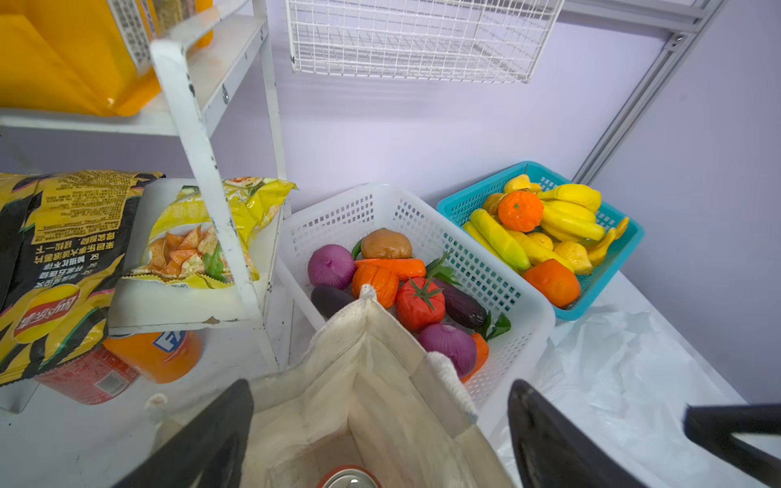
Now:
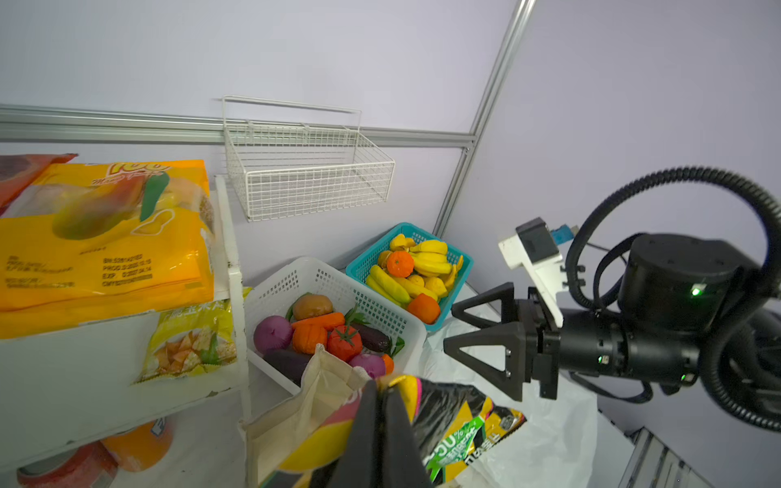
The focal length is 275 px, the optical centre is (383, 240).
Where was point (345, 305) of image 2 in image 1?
[430, 253]
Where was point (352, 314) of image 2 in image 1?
[437, 266]
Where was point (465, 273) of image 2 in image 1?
[626, 248]
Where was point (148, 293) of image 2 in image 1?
out of view
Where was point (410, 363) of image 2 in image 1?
[521, 361]
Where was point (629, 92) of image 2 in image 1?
out of view
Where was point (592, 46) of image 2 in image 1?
out of view
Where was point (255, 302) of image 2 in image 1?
[315, 223]
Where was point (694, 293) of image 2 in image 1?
moved
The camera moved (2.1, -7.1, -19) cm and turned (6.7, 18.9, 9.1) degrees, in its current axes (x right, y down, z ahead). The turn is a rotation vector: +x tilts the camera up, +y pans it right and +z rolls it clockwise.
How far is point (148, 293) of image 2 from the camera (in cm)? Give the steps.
Same point in image 1: out of view, so can't triangulate
Depth by eye ~ 21.3 cm
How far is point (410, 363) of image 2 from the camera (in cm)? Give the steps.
Same point in image 1: (521, 361)
Lens distortion: small, but non-square pixels can throw off triangulation
Depth by eye ~ 52.6 cm
